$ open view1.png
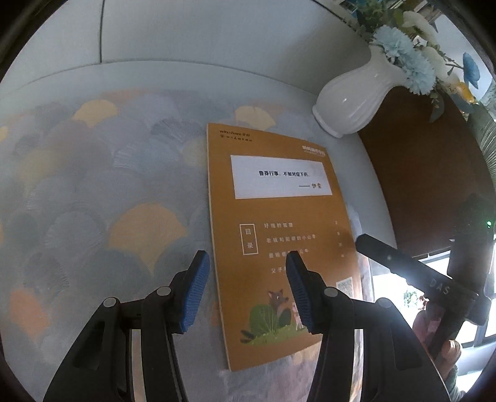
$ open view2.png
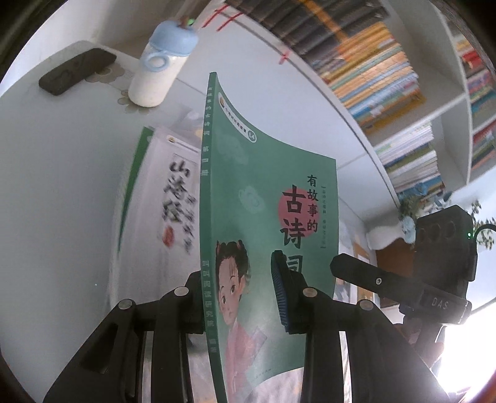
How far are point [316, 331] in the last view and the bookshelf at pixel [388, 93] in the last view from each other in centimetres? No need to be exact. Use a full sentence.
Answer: From point [316, 331] in the last view to the bookshelf at pixel [388, 93] in the last view it is 52 cm.
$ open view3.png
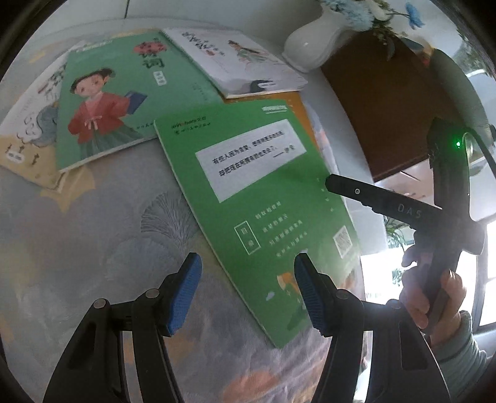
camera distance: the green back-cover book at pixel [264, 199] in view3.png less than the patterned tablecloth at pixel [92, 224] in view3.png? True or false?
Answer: False
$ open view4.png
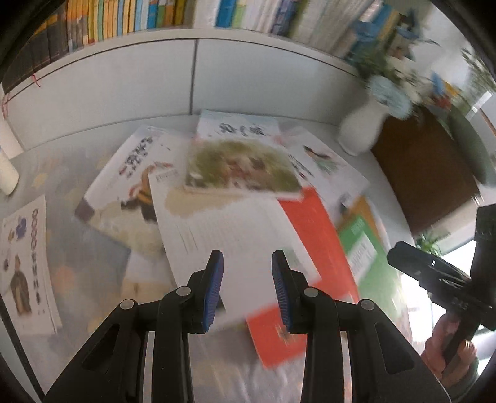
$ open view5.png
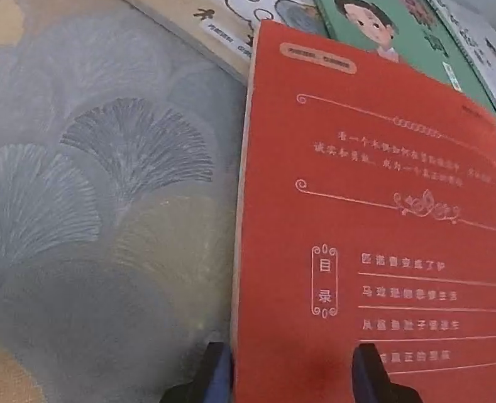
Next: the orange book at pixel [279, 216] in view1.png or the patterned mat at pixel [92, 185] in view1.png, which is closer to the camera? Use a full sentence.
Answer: The orange book at pixel [279, 216] in view1.png and the patterned mat at pixel [92, 185] in view1.png differ in depth, and the closer of them is the patterned mat.
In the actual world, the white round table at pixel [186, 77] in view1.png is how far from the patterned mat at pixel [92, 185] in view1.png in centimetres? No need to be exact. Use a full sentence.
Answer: The distance from the white round table at pixel [186, 77] in view1.png to the patterned mat at pixel [92, 185] in view1.png is 18 cm.
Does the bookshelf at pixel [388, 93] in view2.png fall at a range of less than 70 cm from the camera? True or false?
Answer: True
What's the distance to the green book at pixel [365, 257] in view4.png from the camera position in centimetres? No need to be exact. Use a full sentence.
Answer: From where the picture was taken, the green book at pixel [365, 257] in view4.png is about 27 cm away.
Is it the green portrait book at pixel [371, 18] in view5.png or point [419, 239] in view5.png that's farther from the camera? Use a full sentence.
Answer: When the green portrait book at pixel [371, 18] in view5.png and point [419, 239] in view5.png are compared by camera distance, the farther is the green portrait book at pixel [371, 18] in view5.png.
